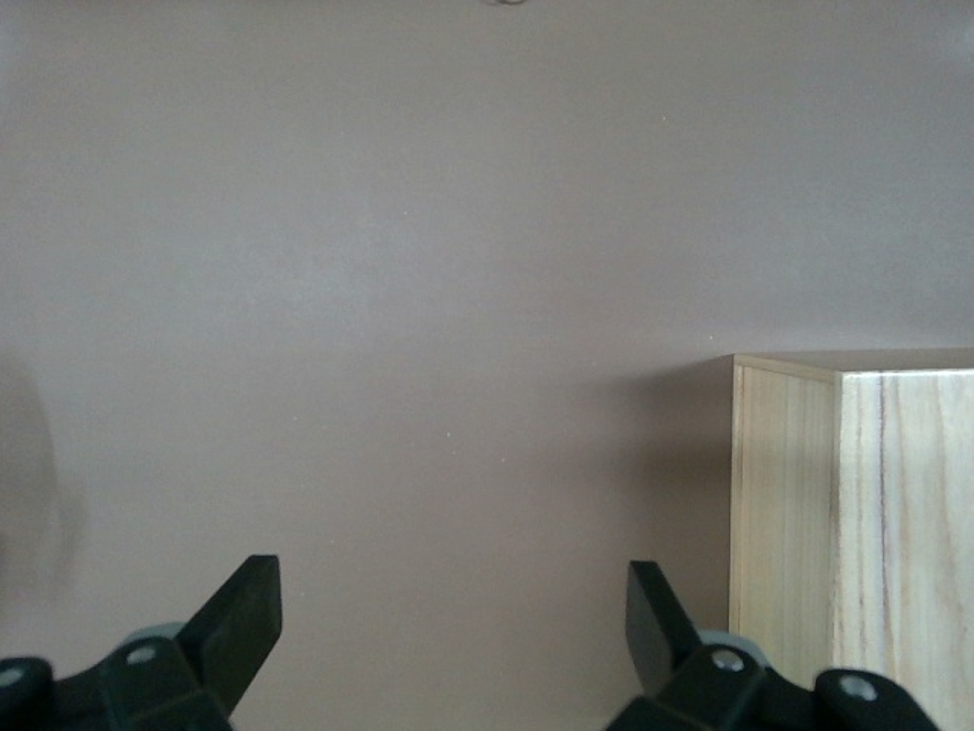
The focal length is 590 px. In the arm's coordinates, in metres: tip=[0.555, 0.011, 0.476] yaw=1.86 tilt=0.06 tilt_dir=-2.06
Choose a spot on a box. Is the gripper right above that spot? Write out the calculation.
Box: pixel (868, 517)
Where the gripper would land: (502, 408)
Error right in the image ~ 0.273 m
Error up in the image ~ -0.060 m
Image right, in the arm's axes = (cos(yaw), sin(yaw)) = (cos(1.86), sin(1.86)) = (-0.285, 0.958)
Image up, in the arm's axes = (-sin(yaw), cos(yaw)) = (-0.958, -0.285)
Move = error right * image right + error up * image up = 0.273 * (-0.285, 0.958) + (-0.060) * (-0.958, -0.285) = (-0.020, 0.279) m
Target = tip + move = (0.555, 0.011) + (-0.020, 0.279) = (0.535, 0.290) m
Distance to move = sqrt((-0.020)**2 + 0.279**2) = 0.280 m
Lined up (within 0.02 m)? 0.280 >= 0.02, so no
